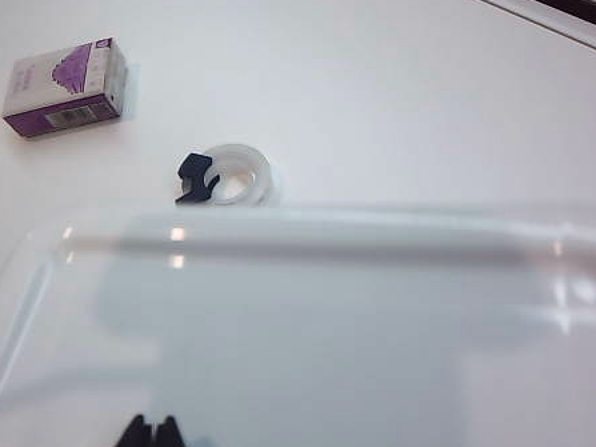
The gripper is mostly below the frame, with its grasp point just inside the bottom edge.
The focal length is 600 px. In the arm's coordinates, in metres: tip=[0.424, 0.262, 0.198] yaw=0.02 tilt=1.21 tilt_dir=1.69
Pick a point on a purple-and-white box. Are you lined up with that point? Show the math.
Purple-and-white box: at (74, 87)
Where the gripper would land if it went straight down: below the image
Offset right in the image: about -0.126 m
Offset up in the image: about 0.266 m
Image right, in the arm's axes = (cos(yaw), sin(yaw)) = (cos(0.02), sin(0.02)) = (1.000, 0.020)
Image up, in the arm's axes = (-sin(yaw), cos(yaw)) = (-0.020, 1.000)
Move = offset right * image right + offset up * image up = -0.126 * (1.000, 0.020) + 0.266 * (-0.020, 1.000) = (-0.131, 0.263) m
Target = tip + move = (0.424, 0.262) + (-0.131, 0.263) = (0.293, 0.525) m
Length of the move = sqrt((-0.131)^2 + 0.263^2) = 0.294 m
Lined up (within 0.02 m)? 0.294 >= 0.02, so no
